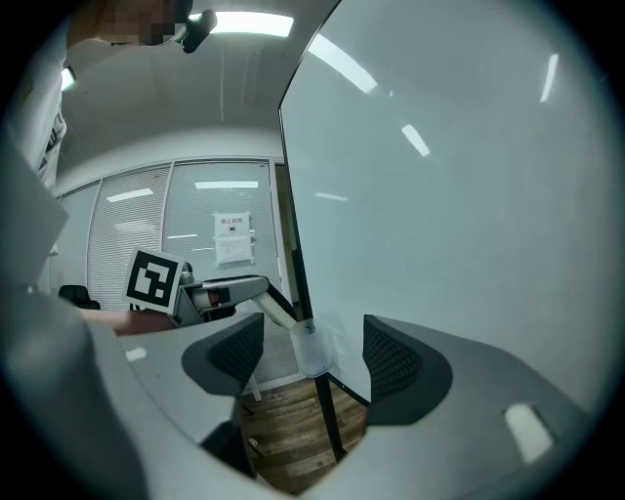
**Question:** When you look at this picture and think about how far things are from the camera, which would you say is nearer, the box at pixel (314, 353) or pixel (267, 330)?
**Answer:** The box at pixel (314, 353).

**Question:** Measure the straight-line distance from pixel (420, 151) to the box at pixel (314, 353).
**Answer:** About 0.325 m.

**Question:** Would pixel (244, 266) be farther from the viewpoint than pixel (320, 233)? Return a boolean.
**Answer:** True

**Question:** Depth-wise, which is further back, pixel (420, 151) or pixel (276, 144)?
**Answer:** Pixel (276, 144).

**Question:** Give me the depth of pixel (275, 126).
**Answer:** About 1.592 m.

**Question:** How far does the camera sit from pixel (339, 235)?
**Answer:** About 0.228 m.

